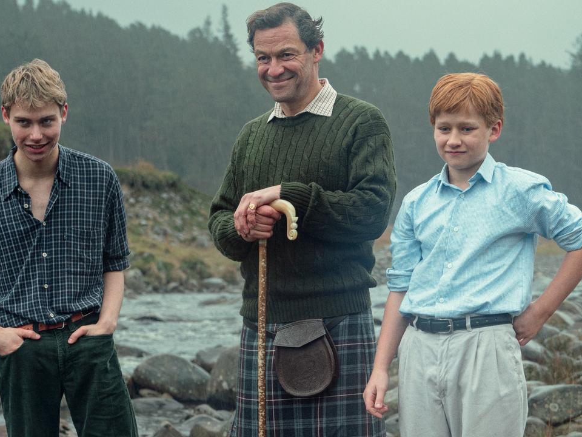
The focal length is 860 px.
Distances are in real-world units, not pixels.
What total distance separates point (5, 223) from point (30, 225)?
3.2 inches

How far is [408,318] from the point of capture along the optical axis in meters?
2.65

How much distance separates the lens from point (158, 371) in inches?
306

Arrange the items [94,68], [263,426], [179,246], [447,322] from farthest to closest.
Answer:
1. [94,68]
2. [179,246]
3. [263,426]
4. [447,322]

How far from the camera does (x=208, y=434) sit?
5569 millimetres

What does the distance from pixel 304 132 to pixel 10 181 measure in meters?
1.04

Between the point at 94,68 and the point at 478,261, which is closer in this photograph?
the point at 478,261

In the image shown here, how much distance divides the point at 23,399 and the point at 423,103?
225 ft

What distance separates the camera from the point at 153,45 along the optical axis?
57.0 metres

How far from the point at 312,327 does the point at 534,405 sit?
9.41ft

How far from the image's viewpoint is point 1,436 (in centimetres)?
608

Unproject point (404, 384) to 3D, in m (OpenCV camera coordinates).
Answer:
(0.33, 0.49, 2.54)

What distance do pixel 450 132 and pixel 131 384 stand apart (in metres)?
5.92

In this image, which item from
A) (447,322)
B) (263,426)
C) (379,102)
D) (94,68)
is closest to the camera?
(447,322)

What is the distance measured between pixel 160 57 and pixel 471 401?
175 ft

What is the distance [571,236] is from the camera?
8.14ft

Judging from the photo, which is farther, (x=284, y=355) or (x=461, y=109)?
(x=284, y=355)

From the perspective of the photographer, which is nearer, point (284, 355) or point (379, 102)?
point (284, 355)

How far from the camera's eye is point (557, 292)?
252cm

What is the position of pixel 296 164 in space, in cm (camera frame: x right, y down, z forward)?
(2, -19, 304)

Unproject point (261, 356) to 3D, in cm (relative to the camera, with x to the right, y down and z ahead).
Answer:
(-10, 47, 294)

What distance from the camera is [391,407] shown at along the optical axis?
623cm

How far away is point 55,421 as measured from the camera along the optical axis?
2927 mm
